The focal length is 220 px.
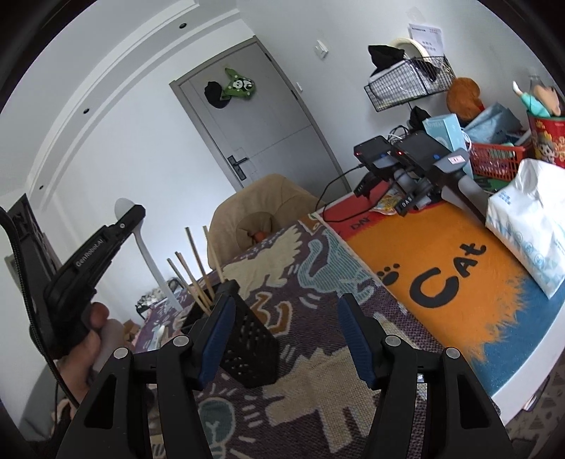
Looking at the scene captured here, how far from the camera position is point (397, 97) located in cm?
41.3

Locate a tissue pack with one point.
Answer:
[529, 225]

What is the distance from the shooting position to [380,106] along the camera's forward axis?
0.507m

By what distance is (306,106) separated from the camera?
1.533 metres

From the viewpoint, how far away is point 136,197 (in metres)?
1.631

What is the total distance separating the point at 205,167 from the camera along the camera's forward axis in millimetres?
1646

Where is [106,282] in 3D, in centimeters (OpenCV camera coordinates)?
(-211.2, 47.0, 189.0)

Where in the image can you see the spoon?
(148,261)

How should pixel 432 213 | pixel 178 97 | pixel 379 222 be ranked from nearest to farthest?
pixel 432 213 → pixel 379 222 → pixel 178 97

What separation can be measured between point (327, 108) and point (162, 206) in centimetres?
155.7

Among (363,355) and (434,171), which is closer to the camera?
(363,355)

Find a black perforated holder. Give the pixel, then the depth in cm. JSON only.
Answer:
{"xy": [247, 346], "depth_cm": 21.1}

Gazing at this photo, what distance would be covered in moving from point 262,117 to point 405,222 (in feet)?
5.252

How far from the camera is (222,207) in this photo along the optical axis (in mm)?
907

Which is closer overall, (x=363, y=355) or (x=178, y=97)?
(x=363, y=355)

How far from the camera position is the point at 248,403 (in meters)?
0.208

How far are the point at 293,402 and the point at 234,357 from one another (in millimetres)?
80

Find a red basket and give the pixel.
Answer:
(494, 154)

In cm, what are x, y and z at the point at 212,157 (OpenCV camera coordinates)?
(-60.8, -70.4, 162.4)

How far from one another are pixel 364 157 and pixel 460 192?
23.5cm

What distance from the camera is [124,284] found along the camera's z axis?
1929 millimetres
